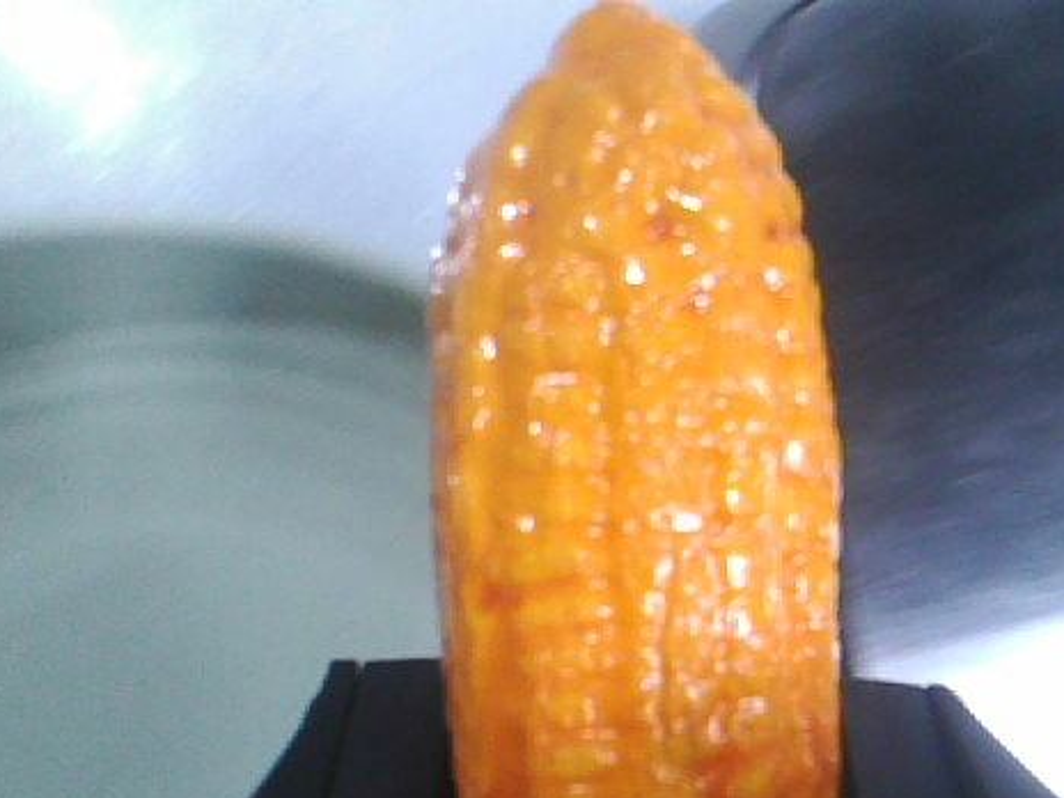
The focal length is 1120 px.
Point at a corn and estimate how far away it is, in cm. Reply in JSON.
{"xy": [638, 448], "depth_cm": 8.6}
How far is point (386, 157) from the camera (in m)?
0.189
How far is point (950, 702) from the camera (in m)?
0.104
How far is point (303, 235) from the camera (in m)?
0.186
